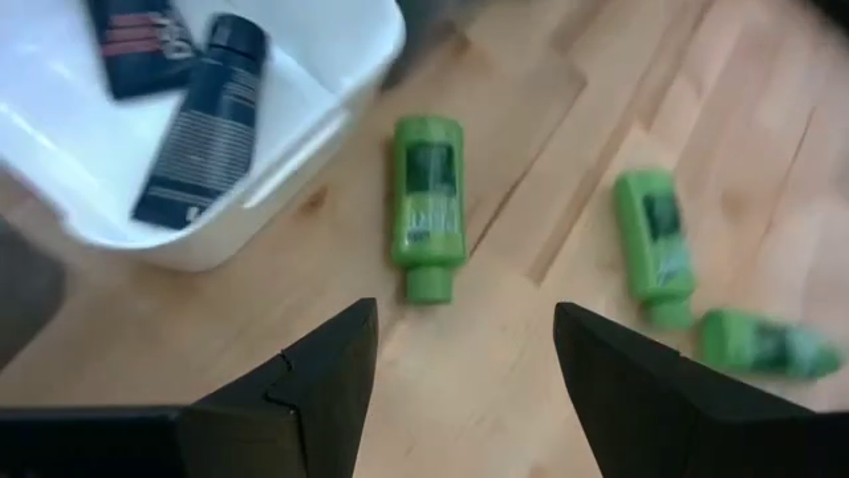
Is the gripper pointing at the bottle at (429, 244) with an error of more than 50 mm?
(A) Yes
(B) No
-> (B)
In a straight line, is the white rectangular plastic bin at (81, 140) more than 400 mm from where the gripper's fingertips are?
(A) No
(B) Yes
-> (A)
